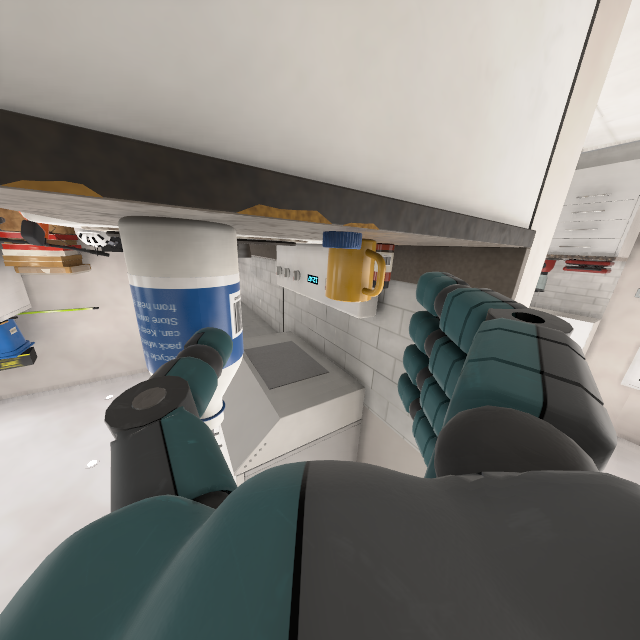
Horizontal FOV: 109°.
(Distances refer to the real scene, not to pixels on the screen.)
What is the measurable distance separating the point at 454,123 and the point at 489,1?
0.323 ft

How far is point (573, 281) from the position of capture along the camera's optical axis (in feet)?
8.284

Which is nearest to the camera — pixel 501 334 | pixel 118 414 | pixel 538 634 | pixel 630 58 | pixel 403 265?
pixel 538 634

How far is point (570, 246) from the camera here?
2.088 meters

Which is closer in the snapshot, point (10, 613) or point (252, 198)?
point (10, 613)

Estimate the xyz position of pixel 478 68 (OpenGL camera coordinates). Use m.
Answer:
(0.156, 0.247, -0.223)

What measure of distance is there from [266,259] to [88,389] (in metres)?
2.984

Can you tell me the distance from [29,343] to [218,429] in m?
2.936

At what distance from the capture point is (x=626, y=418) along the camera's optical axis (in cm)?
233.2

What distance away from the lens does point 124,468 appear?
76 millimetres

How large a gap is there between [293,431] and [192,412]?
2.079 feet

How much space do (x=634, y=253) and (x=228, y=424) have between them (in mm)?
3736

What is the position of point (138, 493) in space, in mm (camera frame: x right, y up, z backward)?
(-54, -52, -68)

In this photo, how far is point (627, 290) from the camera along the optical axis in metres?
2.232

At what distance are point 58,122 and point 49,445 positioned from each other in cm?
314.9

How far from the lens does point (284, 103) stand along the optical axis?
14.4cm

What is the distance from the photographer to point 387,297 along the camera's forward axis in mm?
666

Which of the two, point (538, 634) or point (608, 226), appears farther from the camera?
point (608, 226)

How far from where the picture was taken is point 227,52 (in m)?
0.123

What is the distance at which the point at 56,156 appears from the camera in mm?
95

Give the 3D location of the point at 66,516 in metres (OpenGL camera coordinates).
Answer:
(-1.651, -1.280, -1.479)

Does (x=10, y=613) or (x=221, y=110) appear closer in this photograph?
(x=10, y=613)

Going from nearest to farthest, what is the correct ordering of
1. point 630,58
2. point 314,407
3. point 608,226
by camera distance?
point 314,407
point 630,58
point 608,226
